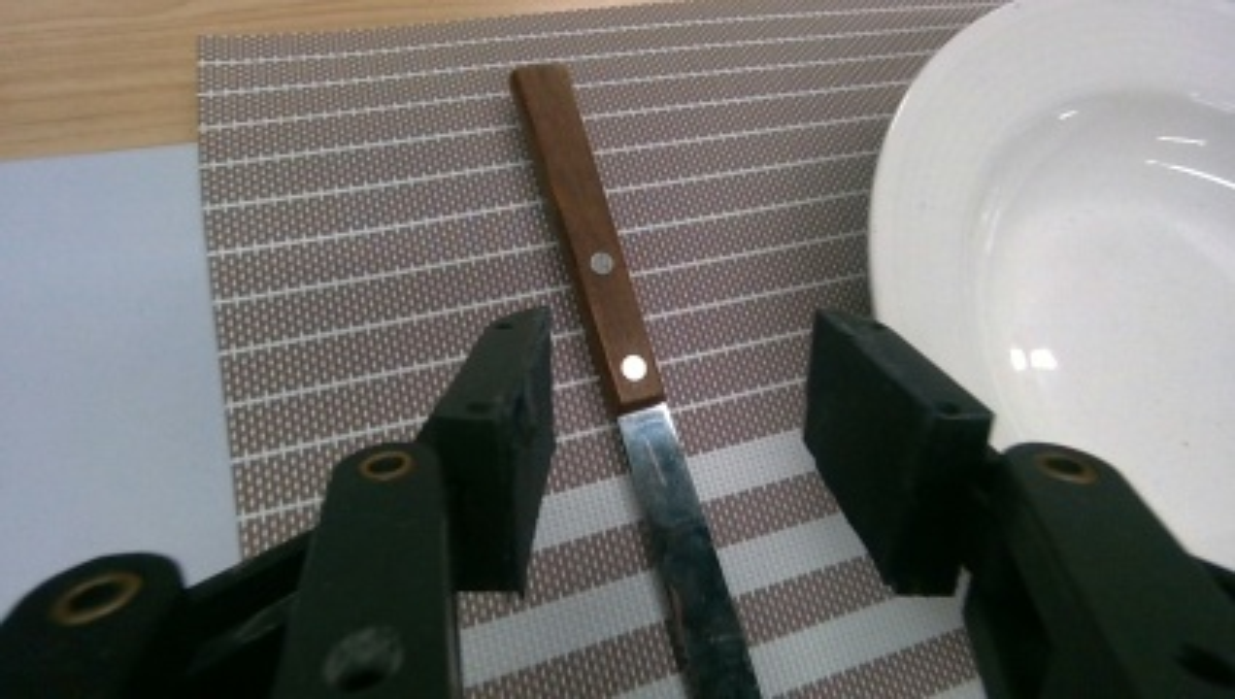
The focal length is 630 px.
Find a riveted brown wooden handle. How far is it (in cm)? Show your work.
Location: (543, 88)
Edge pixels: (564, 242), (612, 228)
Size in the image = √((612 − 564)² + (242 − 228)²) = 50 px
Physical size ≈ 1.3 cm
Distance = focal length × physical size / size in the image = 630 × 1.3 / 50 = 16.4 cm
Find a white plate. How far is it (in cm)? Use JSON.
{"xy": [1052, 211], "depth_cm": 18.8}
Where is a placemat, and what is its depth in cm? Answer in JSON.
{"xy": [380, 237], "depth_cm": 16.5}
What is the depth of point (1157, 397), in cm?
17.8
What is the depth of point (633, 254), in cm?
17.4
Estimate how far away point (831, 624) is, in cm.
14.9
